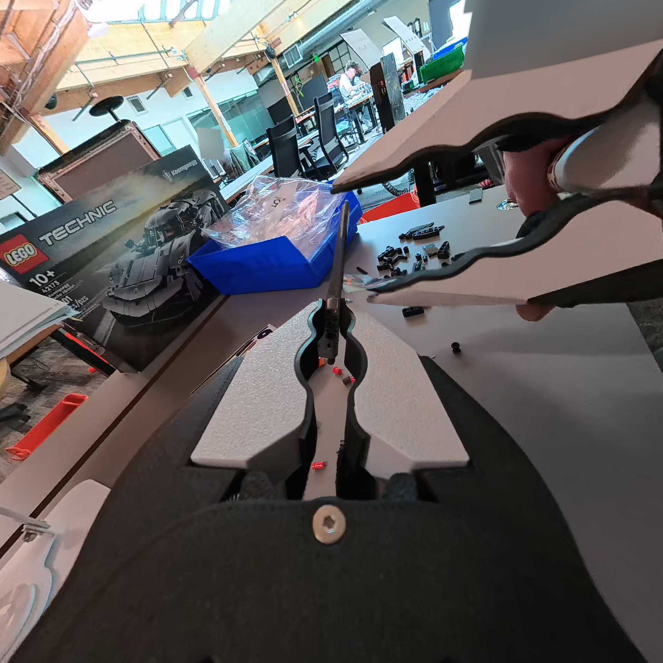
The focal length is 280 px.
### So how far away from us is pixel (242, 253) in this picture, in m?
0.461 m

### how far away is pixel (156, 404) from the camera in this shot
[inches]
16.1 in

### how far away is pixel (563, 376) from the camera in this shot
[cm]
20.6 cm

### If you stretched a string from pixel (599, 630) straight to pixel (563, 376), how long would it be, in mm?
211 mm

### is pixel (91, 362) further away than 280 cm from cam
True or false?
false

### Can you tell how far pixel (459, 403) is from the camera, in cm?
7.7 cm

